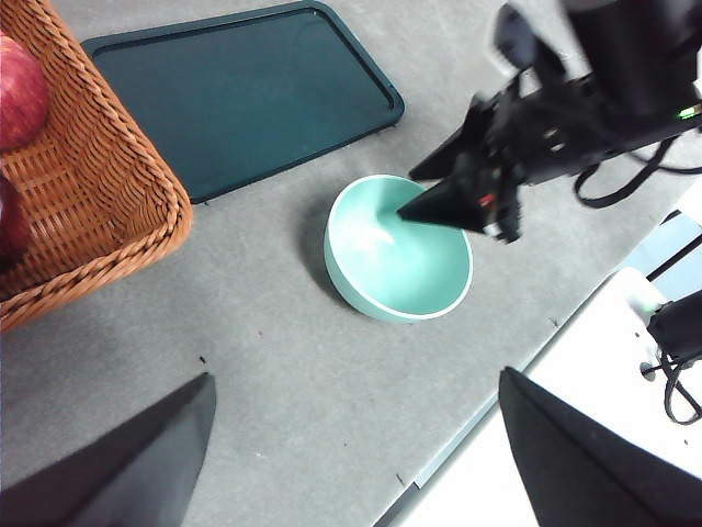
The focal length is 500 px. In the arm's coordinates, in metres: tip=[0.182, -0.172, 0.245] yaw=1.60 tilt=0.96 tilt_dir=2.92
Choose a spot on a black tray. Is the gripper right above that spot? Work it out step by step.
Black tray: at (242, 92)
Going straight down, the gripper lands at: (235, 500)
Offset right in the picture: about -0.039 m
Offset up in the picture: about 0.323 m
Picture right, in the arm's axes = (cos(yaw), sin(yaw)) = (cos(1.60), sin(1.60)) = (-0.029, 1.000)
Picture up, in the arm's axes = (-sin(yaw), cos(yaw)) = (-1.000, -0.029)
Move = offset right * picture right + offset up * picture up = -0.039 * (-0.029, 1.000) + 0.323 * (-1.000, -0.029) = (-0.322, -0.048) m
Target = tip + move = (0.182, -0.172) + (-0.322, -0.048) = (-0.140, -0.220) m
Length of the move = sqrt((-0.322)^2 + (-0.048)^2) = 0.326 m
Lined up (within 0.02 m)? 0.326 >= 0.02, so no
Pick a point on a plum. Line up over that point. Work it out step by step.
Plum: at (9, 220)
Going straight down, the gripper lands at: (235, 500)
Offset right in the picture: about -0.143 m
Offset up in the picture: about 0.118 m
Picture right, in the arm's axes = (cos(yaw), sin(yaw)) = (cos(1.60), sin(1.60)) = (-0.029, 1.000)
Picture up, in the arm's axes = (-sin(yaw), cos(yaw)) = (-1.000, -0.029)
Move = offset right * picture right + offset up * picture up = -0.143 * (-0.029, 1.000) + 0.118 * (-1.000, -0.029) = (-0.114, -0.146) m
Target = tip + move = (0.182, -0.172) + (-0.114, -0.146) = (0.068, -0.318) m
Length of the move = sqrt((-0.114)^2 + (-0.146)^2) = 0.185 m
Lined up already (within 0.02 m)? 0.185 >= 0.02, so no
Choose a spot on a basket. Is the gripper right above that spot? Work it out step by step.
Basket: at (89, 210)
Going straight down, the gripper lands at: (235, 500)
Offset right in the picture: about -0.122 m
Offset up in the picture: about 0.171 m
Picture right, in the arm's axes = (cos(yaw), sin(yaw)) = (cos(1.60), sin(1.60)) = (-0.029, 1.000)
Picture up, in the arm's axes = (-sin(yaw), cos(yaw)) = (-1.000, -0.029)
Move = offset right * picture right + offset up * picture up = -0.122 * (-0.029, 1.000) + 0.171 * (-1.000, -0.029) = (-0.167, -0.127) m
Target = tip + move = (0.182, -0.172) + (-0.167, -0.127) = (0.015, -0.299) m
Length of the move = sqrt((-0.167)^2 + (-0.127)^2) = 0.210 m
Lined up (within 0.02 m)? 0.210 >= 0.02, so no
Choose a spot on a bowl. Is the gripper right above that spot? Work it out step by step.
Bowl: at (378, 265)
Going straight down, the gripper lands at: (235, 500)
Offset right in the picture: about 0.095 m
Offset up in the picture: about 0.184 m
Picture right, in the arm's axes = (cos(yaw), sin(yaw)) = (cos(1.60), sin(1.60)) = (-0.029, 1.000)
Picture up, in the arm's axes = (-sin(yaw), cos(yaw)) = (-1.000, -0.029)
Move = offset right * picture right + offset up * picture up = 0.095 * (-0.029, 1.000) + 0.184 * (-1.000, -0.029) = (-0.187, 0.090) m
Target = tip + move = (0.182, -0.172) + (-0.187, 0.090) = (-0.005, -0.082) m
Length of the move = sqrt((-0.187)^2 + 0.090^2) = 0.208 m
Lined up (within 0.02 m)? 0.208 >= 0.02, so no
